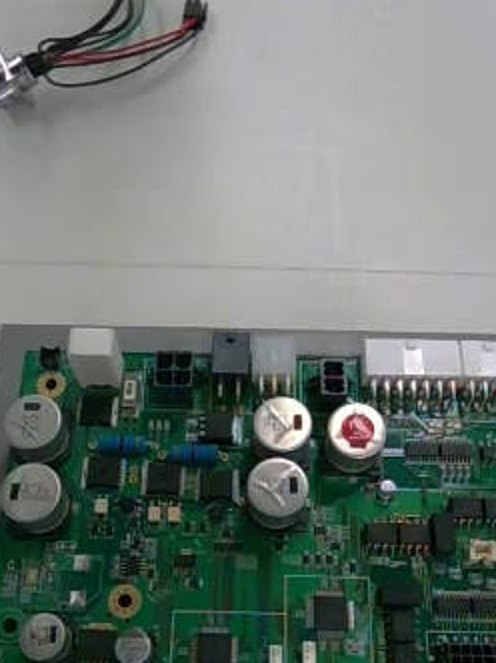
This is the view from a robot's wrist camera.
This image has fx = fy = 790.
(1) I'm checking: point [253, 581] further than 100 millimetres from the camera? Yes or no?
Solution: yes
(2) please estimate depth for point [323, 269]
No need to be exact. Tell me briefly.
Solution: 457 millimetres or so.
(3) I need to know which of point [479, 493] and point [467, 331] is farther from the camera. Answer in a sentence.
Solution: Point [467, 331] is further.
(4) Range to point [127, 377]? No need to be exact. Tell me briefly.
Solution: Maybe 261 millimetres.
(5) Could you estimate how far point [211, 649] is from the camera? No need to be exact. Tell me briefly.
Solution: Depth: 220 millimetres.
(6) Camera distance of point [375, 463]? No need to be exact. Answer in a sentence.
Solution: That's 245 millimetres.
